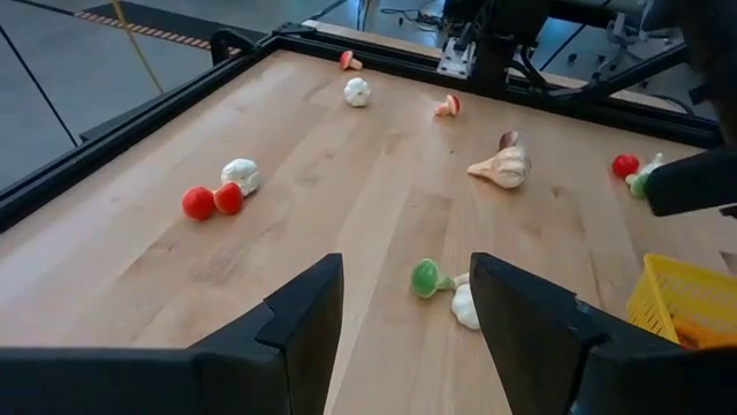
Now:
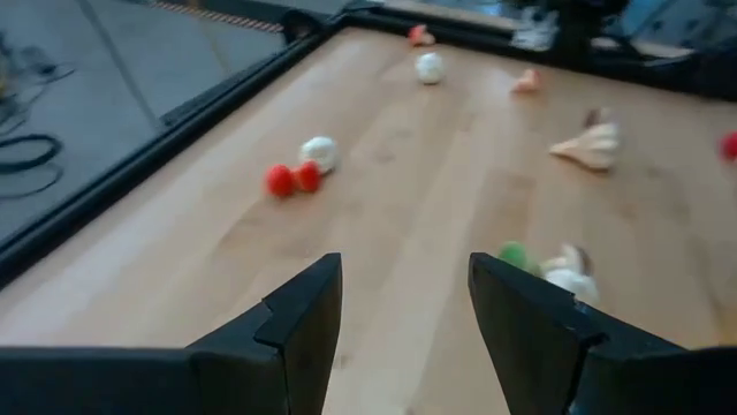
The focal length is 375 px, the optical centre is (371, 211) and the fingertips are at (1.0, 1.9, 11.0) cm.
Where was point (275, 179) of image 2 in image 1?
[194, 201]
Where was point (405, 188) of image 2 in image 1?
[329, 209]
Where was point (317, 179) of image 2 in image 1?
[238, 201]
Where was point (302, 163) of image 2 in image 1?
[223, 184]
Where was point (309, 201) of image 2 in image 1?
[228, 223]
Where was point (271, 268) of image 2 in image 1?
[186, 293]
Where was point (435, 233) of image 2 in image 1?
[357, 252]
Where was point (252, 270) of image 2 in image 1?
[163, 297]
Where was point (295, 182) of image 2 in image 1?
[215, 205]
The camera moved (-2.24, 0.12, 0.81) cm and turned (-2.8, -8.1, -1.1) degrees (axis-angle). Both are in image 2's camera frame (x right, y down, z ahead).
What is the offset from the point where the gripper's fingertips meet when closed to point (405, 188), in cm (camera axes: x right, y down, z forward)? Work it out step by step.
Match in image 1: (329, 209)
Lens distortion: small
Corrected for the turn = (329, 209) rotated by (2.8, 8.1, 1.1) degrees = (382, 190)
Disparity in x = 382 - 405 = -23 px
Pixels from centre = 382 - 371 = 11 px
Depth = (focal length · move right - pixels from centre · move ahead) / disparity = (375 · (-2.24) - 11 · 0.81) / (-23) = (-840 - 8.91) / (-23) = -848.91 / (-23) = 36.9 cm
Right of the camera = (x - centre x) · depth / focal length = (405 - 371) · 36.9 / 375 = 3.3 cm
Down from the camera = (y - centre y) · depth / focal length = (188 - 211) · 36.9 / 375 = -2.3 cm
Offset = (right, down, depth) - fingertips = (3.3, -2.3, 36.9) - (1.0, 1.9, 11.0) = (2.3, -4.2, 25.9) cm
If I closed now, would that point be between the fingertips? no
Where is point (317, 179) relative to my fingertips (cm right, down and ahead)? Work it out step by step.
Match in image 1: (238, 201)
Lens distortion: small
Corrected for the turn = (238, 201) rotated by (2.8, 8.1, 1.1) degrees = (295, 181)
Disparity in x = 295 - 317 = -22 px
Pixels from centre = 295 - 371 = -76 px
Depth = (focal length · move right - pixels from centre · move ahead) / disparity = (375 · (-2.24) - (-76) · 0.81) / (-22) = (-840 - (-61.56)) / (-22) = -778.44 / (-22) = 35.4 cm
Right of the camera = (x - centre x) · depth / focal length = (317 - 371) · 35.4 / 375 = -5.1 cm
Down from the camera = (y - centre y) · depth / focal length = (179 - 211) · 35.4 / 375 = -3.0 cm
Offset = (right, down, depth) - fingertips = (-5.1, -3.0, 35.4) - (1.0, 1.9, 11.0) = (-6.1, -4.9, 24.4) cm
If I closed now, would that point be between the fingertips? no
